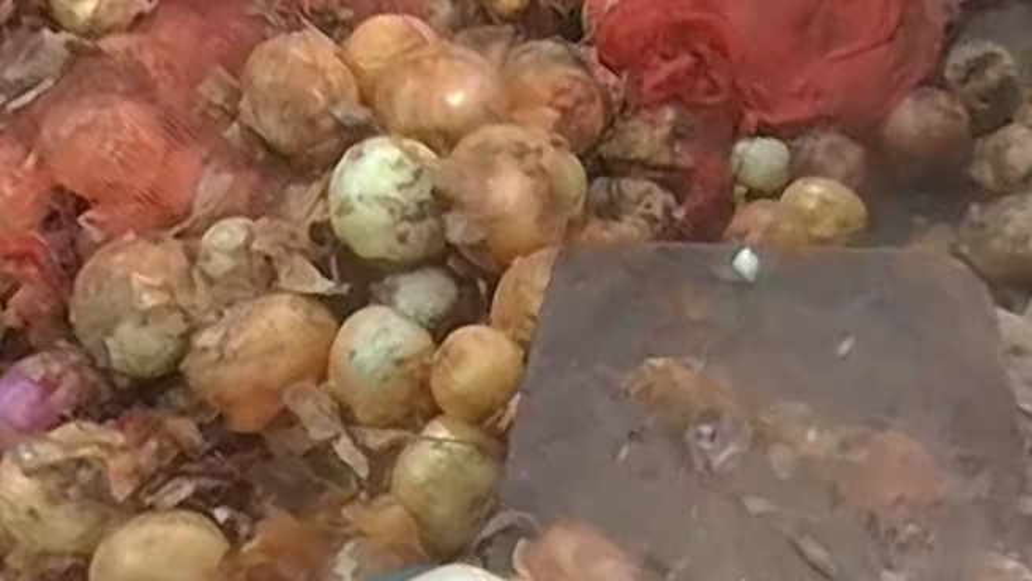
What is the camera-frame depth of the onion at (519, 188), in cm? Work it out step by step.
Opposite edges: (434, 187), (586, 187)
True size across the view ≈ 10.6 cm
Apparent size = 586 - 434 = 152 px
Focal length ≈ 1010 px
Depth = focal length · true size / apparent size = 1010 · 10.6 / 152 = 70.4 cm
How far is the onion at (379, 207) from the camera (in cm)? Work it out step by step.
Opposite edges: (392, 135), (392, 263)
True size across the view ≈ 9.1 cm
Apparent size = 263 - 135 = 128 px
Depth = focal length · true size / apparent size = 1010 · 9.1 / 128 = 71.8 cm
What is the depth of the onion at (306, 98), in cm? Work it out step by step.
Opposite edges: (308, 27), (309, 167)
True size across the view ≈ 11.0 cm
Apparent size = √((309 - 308)² + (167 - 27)²) = 140 px
Depth = focal length · true size / apparent size = 1010 · 11.0 / 140 = 79.4 cm
